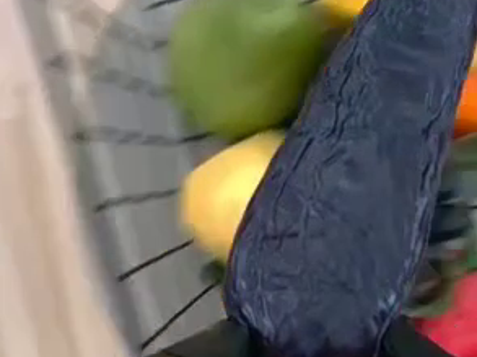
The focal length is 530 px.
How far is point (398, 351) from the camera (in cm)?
8.6
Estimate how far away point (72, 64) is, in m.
0.313
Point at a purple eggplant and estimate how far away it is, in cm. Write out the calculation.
Pixel: (352, 207)
Edges: (269, 168), (431, 221)
Span in pixels = sqrt((431 - 269)^2 + (221 - 168)^2) = 170 px
Real span ≈ 3.3 cm
Distance = focal length * real span / span in pixels = 530 * 3.3 / 170 = 10.3 cm
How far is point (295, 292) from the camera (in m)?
0.098
